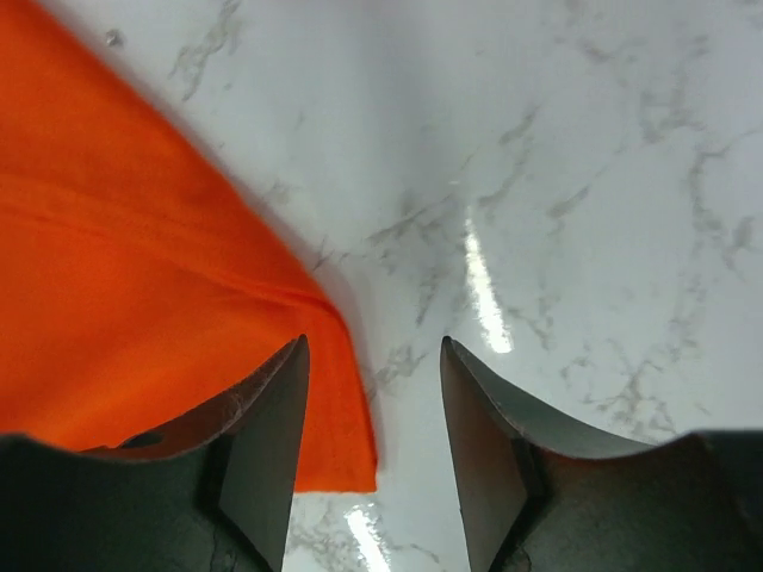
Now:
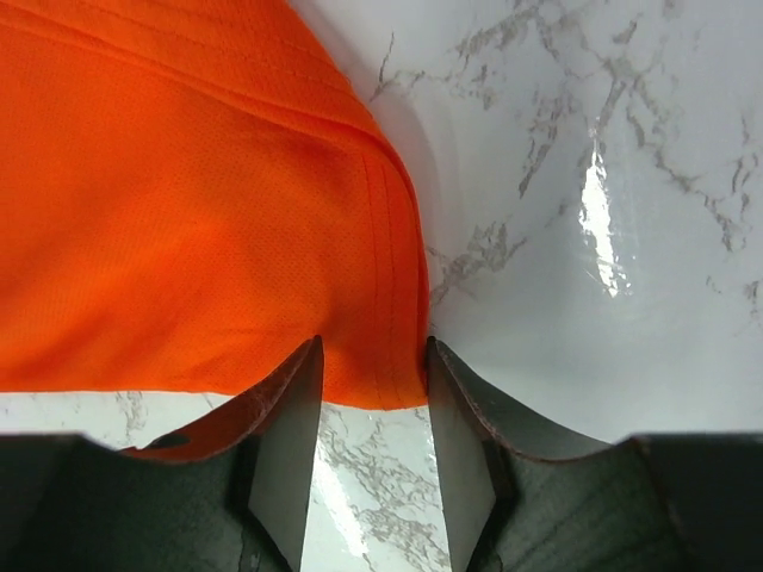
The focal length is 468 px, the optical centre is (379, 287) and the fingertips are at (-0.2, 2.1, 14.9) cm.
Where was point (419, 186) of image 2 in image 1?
[351, 326]
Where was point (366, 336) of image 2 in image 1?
[323, 433]
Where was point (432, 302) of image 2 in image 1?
[367, 403]
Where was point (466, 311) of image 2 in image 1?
[391, 407]
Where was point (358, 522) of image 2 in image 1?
out of view
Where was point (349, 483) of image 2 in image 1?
[306, 562]
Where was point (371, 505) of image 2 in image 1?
out of view
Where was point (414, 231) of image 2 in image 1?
[351, 357]
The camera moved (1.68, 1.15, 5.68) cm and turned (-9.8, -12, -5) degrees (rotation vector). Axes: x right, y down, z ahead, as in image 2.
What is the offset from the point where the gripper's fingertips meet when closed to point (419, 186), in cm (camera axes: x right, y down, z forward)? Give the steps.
Same point in image 1: (351, 326)
Lens distortion: small
Corrected for the turn = (351, 326) rotated by (9.8, 12, 5) degrees = (450, 247)
Disparity in y = 247 - 186 = 61 px
Pixels from centre = 247 - 287 = -40 px
Depth = (focal length · move down - pixels from centre · move ahead) / disparity = (468 · 1.15 - (-40) · 5.68) / 61 = (538.2 - (-227.2)) / 61 = 765.4 / 61 = 12.5 cm
Right of the camera = (x - centre x) · depth / focal length = (419 - 379) · 12.5 / 468 = 1.1 cm
Down from the camera = (y - centre y) · depth / focal length = (186 - 287) · 12.5 / 468 = -2.7 cm
From the fingertips = (right, down, depth) - fingertips = (1.1, -2.7, 12.5) - (-0.2, 2.1, 14.9) = (1.3, -4.8, -2.4) cm
Between the fingers? no
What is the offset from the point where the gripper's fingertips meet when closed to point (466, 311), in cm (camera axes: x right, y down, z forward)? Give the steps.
Same point in image 1: (391, 407)
Lens distortion: small
Corrected for the turn = (391, 407) rotated by (9.8, 12, 5) degrees = (482, 331)
Disparity in y = 331 - 311 = 20 px
Pixels from centre = 331 - 287 = 44 px
Depth = (focal length · move down - pixels from centre · move ahead) / disparity = (468 · 1.15 - 44 · 5.68) / 20 = (538.2 - 249.92) / 20 = 288.28 / 20 = 14.4 cm
Right of the camera = (x - centre x) · depth / focal length = (466 - 379) · 14.4 / 468 = 2.7 cm
Down from the camera = (y - centre y) · depth / focal length = (311 - 287) · 14.4 / 468 = 0.7 cm
From the fingertips = (right, down, depth) - fingertips = (2.7, 0.7, 14.4) - (-0.2, 2.1, 14.9) = (2.9, -1.4, -0.5) cm
Between the fingers? maybe
